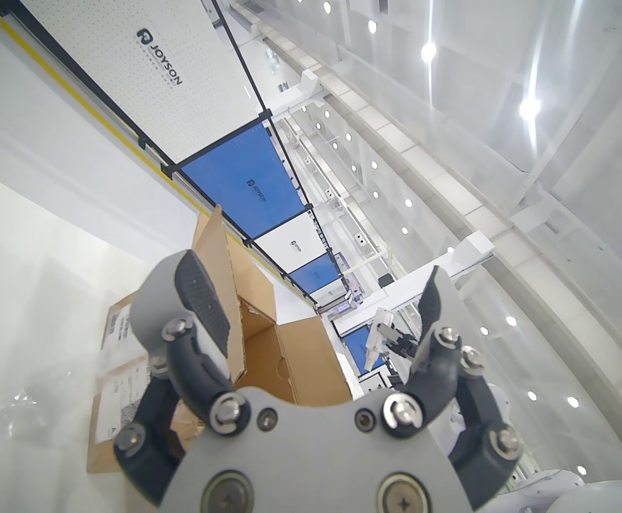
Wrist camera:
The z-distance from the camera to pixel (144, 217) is 5.3 ft.
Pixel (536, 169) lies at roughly 19.4 ft from the camera.
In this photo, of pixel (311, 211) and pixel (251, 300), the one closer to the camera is pixel (251, 300).
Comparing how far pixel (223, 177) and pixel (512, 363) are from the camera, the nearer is pixel (223, 177).
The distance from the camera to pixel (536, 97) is 16.7 ft.
